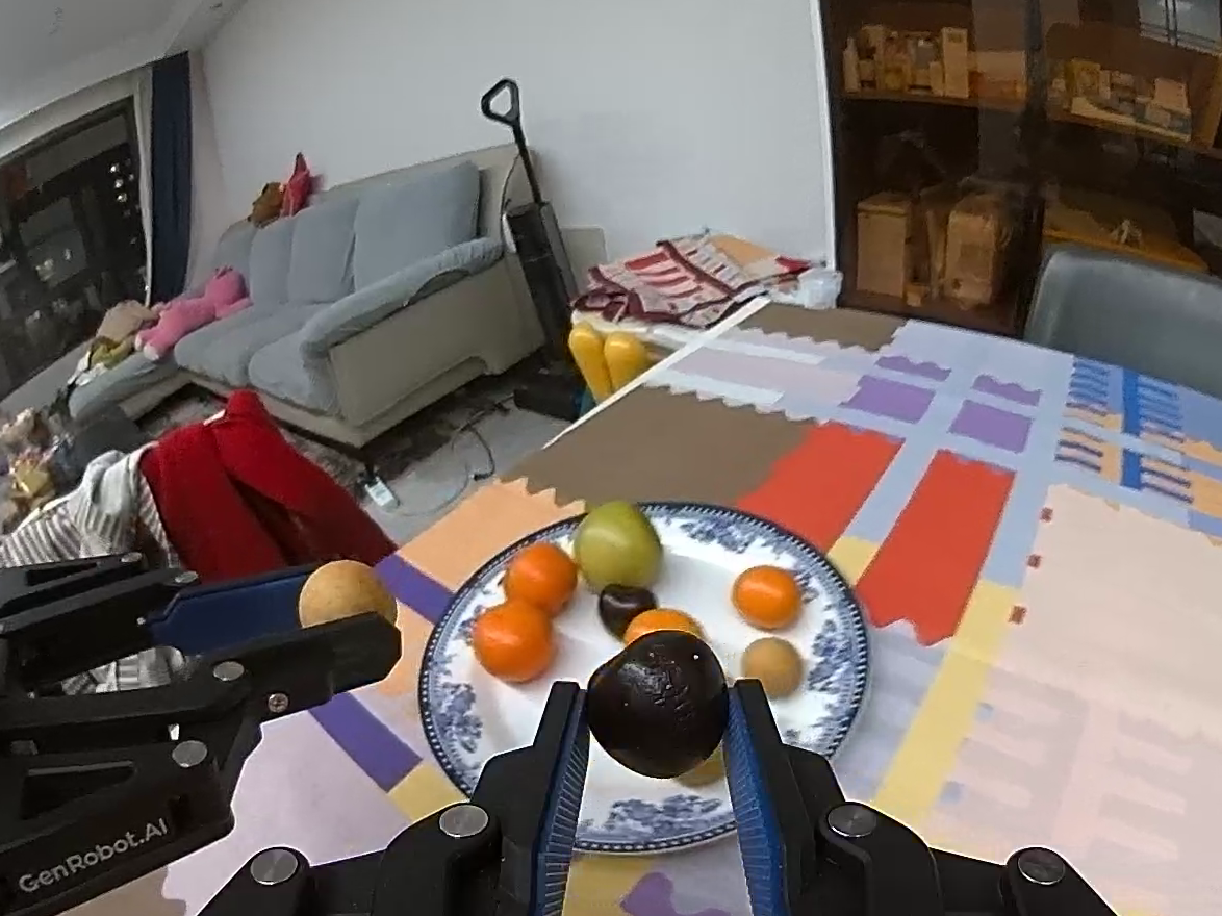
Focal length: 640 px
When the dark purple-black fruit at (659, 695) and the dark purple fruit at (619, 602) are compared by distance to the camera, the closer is the dark purple-black fruit.
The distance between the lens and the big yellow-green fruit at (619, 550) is 0.32 m.
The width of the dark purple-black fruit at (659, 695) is 0.03 m.
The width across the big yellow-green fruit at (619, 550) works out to 0.04 m.
